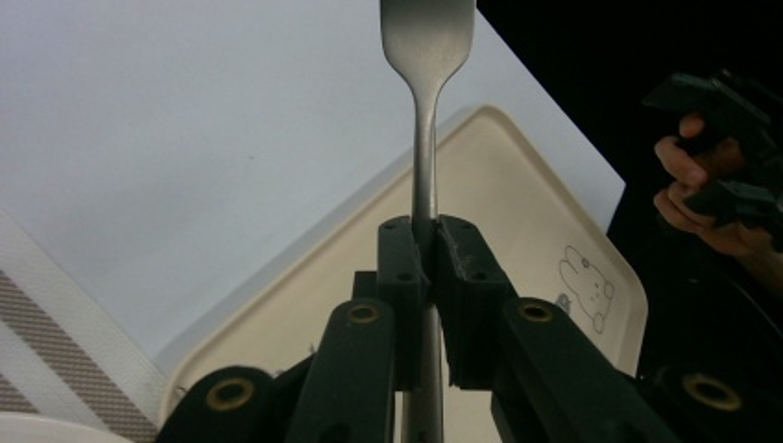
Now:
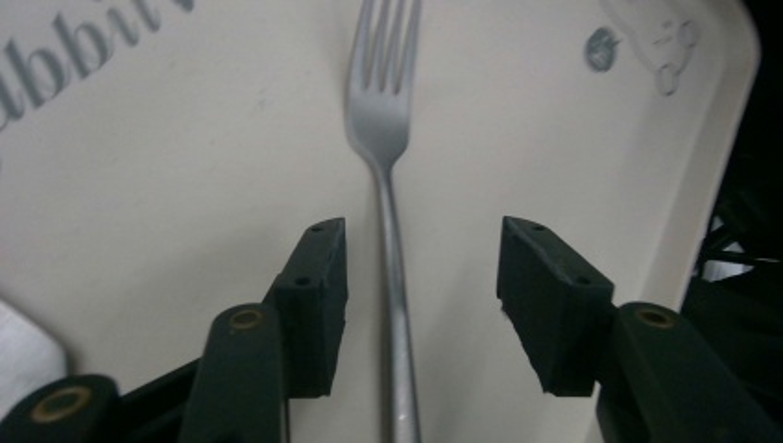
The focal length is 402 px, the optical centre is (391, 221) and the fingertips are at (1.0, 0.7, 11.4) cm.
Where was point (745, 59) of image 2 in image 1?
[641, 308]
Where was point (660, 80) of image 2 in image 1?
[595, 323]
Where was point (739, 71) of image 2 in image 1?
[638, 314]
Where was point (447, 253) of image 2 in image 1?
out of view
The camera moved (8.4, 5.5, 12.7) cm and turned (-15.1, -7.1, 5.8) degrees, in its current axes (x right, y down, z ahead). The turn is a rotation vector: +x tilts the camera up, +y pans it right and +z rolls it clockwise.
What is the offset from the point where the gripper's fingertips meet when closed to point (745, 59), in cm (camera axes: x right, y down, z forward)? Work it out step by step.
Same point in image 1: (641, 308)
Lens distortion: small
Corrected for the turn = (641, 308) rotated by (15.1, 7.1, -5.8) degrees = (715, 174)
Shift in y = 174 - 59 = 115 px
Pixels from centre = 174 - 221 = -47 px
Depth = (focal length * move down - pixels from centre * move ahead) / shift = (402 * 5.5 - (-47) * 12.7) / 115 = (2211 - (-596.9)) / 115 = 2807.9 / 115 = 24.4 cm
Right of the camera ≈ 21.7 cm
Down from the camera ≈ -9.9 cm
Offset = (right, down, depth) - fingertips = (21.7, -9.9, 24.4) - (1.0, 0.7, 11.4) = (20.7, -10.6, 13.0) cm
Would the fingertips close on that exact spot? no
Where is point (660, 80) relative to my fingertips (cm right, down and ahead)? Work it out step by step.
Same point in image 1: (595, 323)
Lens distortion: small
Corrected for the turn = (595, 323) rotated by (15.1, 7.1, -5.8) degrees = (660, 194)
Shift in y = 194 - 80 = 114 px
Pixels from centre = 194 - 221 = -27 px
Depth = (focal length * move down - pixels from centre * move ahead) / shift = (402 * 5.5 - (-27) * 12.7) / 114 = (2211 - (-342.9)) / 114 = 2553.9 / 114 = 22.4 cm
Right of the camera ≈ 15.1 cm
Down from the camera ≈ -8.0 cm
Offset = (right, down, depth) - fingertips = (15.1, -8.0, 22.4) - (1.0, 0.7, 11.4) = (14.1, -8.7, 11.0) cm
Would the fingertips close on that exact spot? no
